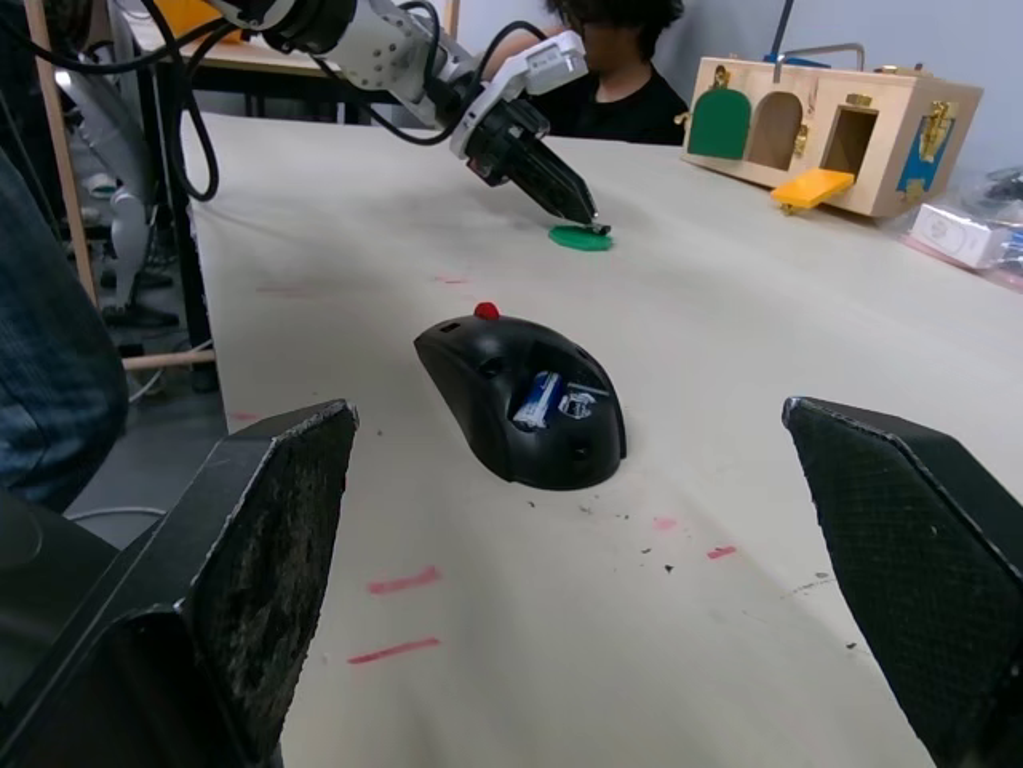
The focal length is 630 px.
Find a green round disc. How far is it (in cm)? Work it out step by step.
Location: (577, 239)
Opposite edges: (550, 231), (611, 246)
Size in pixels = √((611 − 550)² + (246 − 231)²) = 63 px
Physical size ≈ 4.7 cm
Depth = focal length × physical size ÷ size in pixels = 630 × 4.7 ÷ 63 = 47.0 cm
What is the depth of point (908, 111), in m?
0.586
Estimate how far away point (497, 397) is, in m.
0.229
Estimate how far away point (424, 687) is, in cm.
14.4
